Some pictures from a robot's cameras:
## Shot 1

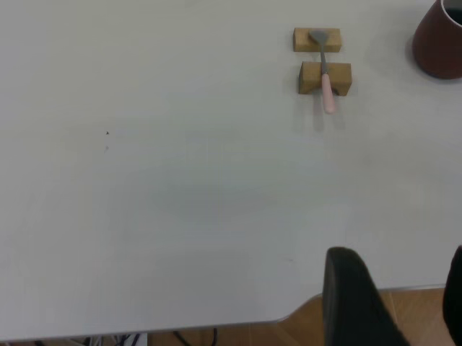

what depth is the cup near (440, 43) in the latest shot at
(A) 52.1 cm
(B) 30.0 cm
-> (A)
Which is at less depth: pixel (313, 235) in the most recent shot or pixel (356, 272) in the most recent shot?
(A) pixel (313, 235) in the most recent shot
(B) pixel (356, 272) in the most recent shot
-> (B)
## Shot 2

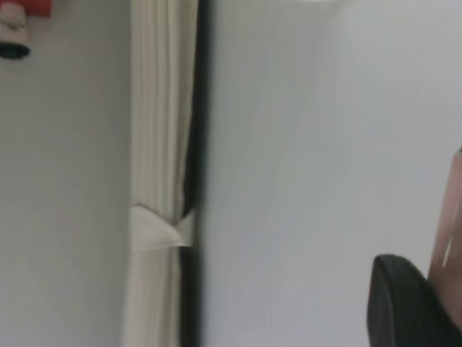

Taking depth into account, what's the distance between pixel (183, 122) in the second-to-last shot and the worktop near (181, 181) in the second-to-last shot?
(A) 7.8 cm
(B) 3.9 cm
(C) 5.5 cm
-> (A)
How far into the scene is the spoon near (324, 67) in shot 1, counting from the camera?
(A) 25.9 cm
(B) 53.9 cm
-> (B)
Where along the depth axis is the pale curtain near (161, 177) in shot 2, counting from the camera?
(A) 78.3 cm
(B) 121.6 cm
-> (B)
